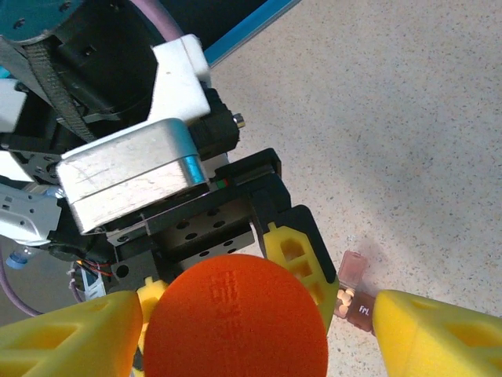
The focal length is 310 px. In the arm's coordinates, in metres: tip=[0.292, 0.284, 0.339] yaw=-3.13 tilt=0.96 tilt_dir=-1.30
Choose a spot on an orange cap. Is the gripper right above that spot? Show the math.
Orange cap: at (235, 318)
Spot straight below the gripper: (256, 305)
Gap right in the image ≈ -0.001 m
Gap up in the image ≈ -0.005 m
Image right, in the arm's axes = (cos(yaw), sin(yaw)) = (cos(-3.13), sin(-3.13)) = (-1.000, -0.012)
Image up, in the arm's axes = (-sin(yaw), cos(yaw)) = (0.012, -1.000)
Move = gap right × image right + gap up × image up = -0.001 × (-1.000, -0.012) + (-0.005) × (0.012, -1.000) = (0.001, 0.005) m
Target = tip + move = (0.292, 0.284) + (0.001, 0.005) = (0.293, 0.289) m
Length of the move = √(0.001² + 0.005²) = 0.005 m
Lined up (within 0.02 m)? 0.005 < 0.02, so yes
